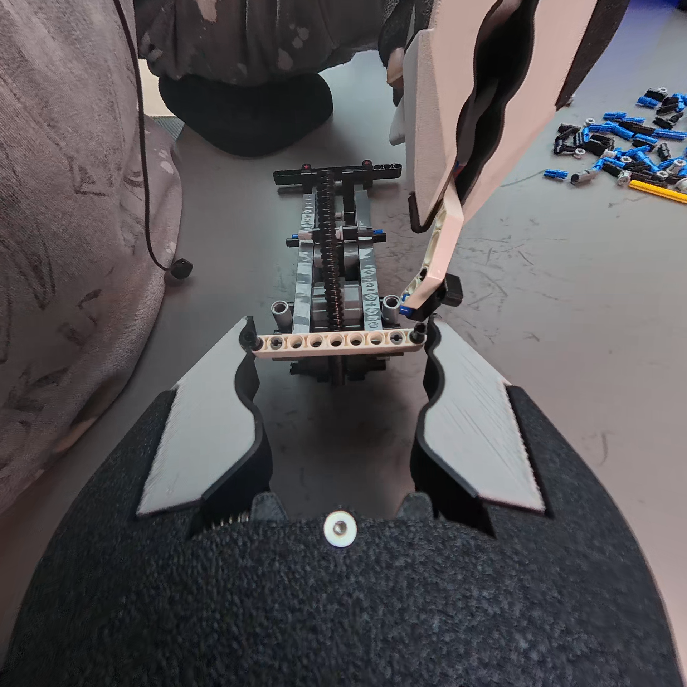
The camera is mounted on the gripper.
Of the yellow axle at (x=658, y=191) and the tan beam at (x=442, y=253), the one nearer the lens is the tan beam.
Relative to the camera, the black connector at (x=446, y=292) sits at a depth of 11.7cm.
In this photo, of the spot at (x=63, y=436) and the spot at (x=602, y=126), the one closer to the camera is the spot at (x=63, y=436).
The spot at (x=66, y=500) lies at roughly 15.3cm from the camera.
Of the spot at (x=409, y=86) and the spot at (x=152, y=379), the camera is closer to the spot at (x=409, y=86).
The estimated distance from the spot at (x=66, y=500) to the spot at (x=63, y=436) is 3.4cm.
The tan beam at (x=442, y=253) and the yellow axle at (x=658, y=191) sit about 23.2cm from each other.
